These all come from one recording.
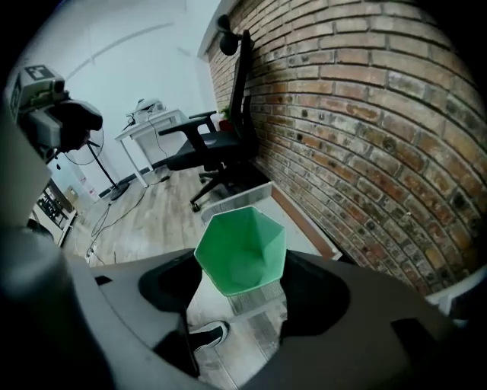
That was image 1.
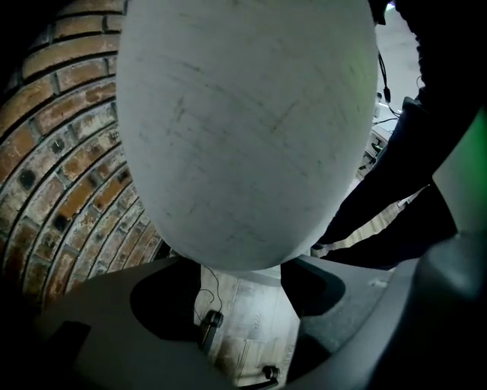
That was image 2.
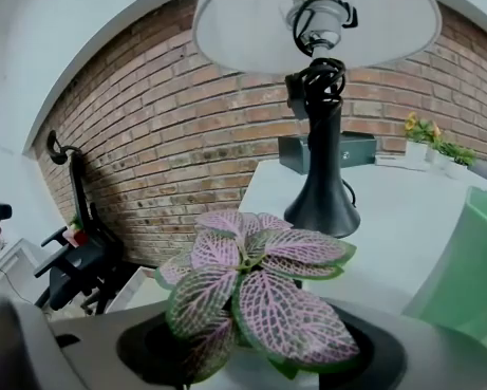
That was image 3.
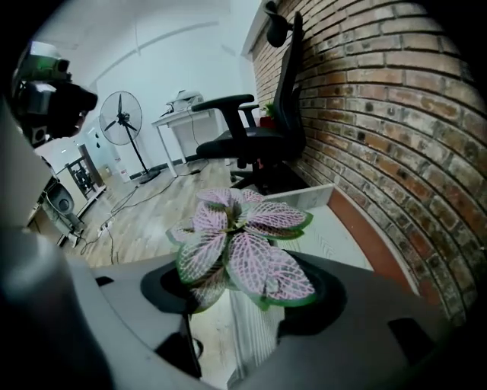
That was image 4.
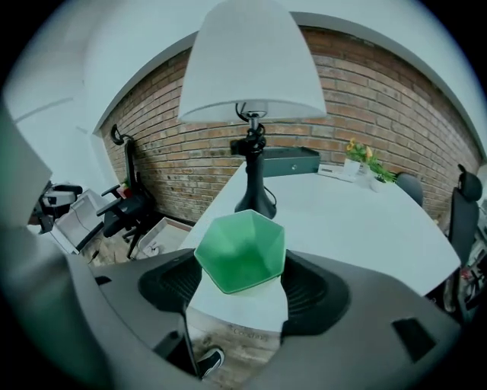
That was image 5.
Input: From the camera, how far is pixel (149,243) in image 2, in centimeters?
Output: 37.9 cm
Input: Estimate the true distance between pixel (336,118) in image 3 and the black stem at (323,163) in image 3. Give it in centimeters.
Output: 4.9 cm
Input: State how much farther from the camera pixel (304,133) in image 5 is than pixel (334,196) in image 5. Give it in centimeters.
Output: 20.0 cm
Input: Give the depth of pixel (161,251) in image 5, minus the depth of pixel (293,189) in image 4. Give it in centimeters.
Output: -26.0 cm
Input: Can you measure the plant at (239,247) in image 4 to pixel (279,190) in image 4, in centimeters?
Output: 86.0 cm
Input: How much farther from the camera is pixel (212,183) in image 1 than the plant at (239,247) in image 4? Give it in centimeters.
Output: 84.8 cm
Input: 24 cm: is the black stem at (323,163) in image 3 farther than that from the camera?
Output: No
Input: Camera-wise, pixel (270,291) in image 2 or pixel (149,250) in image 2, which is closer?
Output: Pixel (149,250) in image 2
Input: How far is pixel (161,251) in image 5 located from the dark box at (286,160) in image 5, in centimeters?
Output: 85.3 cm
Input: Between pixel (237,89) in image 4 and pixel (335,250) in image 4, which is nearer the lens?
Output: Pixel (335,250) in image 4
